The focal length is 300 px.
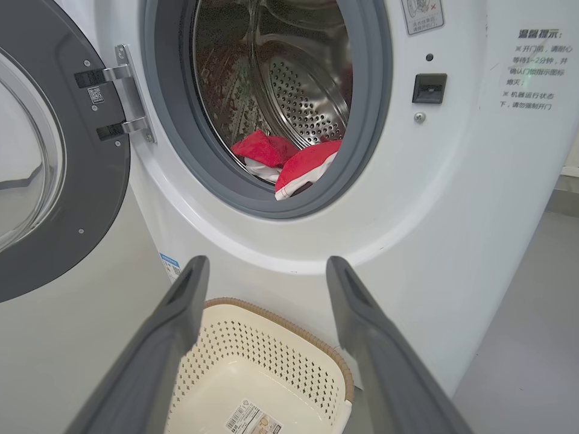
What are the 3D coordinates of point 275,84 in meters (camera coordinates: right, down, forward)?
(-0.031, -0.308, 0.679)

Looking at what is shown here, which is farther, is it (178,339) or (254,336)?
(254,336)

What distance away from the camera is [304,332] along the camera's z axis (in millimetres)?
454

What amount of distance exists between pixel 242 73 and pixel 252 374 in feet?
2.053

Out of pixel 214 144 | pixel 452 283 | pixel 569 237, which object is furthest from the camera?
pixel 569 237

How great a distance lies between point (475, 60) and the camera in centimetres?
21.7

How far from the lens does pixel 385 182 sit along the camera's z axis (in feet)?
1.012

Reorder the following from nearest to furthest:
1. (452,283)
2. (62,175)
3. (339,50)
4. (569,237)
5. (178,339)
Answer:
(178,339) → (452,283) → (62,175) → (339,50) → (569,237)

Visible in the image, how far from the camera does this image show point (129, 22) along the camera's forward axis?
0.375 metres

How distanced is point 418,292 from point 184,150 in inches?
14.81

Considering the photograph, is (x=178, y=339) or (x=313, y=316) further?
(x=313, y=316)

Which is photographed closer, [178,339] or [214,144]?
[178,339]

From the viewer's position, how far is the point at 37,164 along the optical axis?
0.372m

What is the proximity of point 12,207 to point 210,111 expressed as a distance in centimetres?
33.6

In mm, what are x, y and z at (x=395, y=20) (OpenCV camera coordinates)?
(83, -155, 236)

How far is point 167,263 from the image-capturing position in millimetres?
670

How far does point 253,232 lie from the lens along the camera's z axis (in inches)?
18.24

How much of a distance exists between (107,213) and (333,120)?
1.669 feet

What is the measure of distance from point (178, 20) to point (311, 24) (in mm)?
319

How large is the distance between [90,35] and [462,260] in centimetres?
55.1

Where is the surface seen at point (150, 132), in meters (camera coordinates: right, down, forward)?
(-0.234, -0.142, 0.474)

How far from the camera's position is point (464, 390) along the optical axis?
50.1 cm

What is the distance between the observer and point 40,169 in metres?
0.375
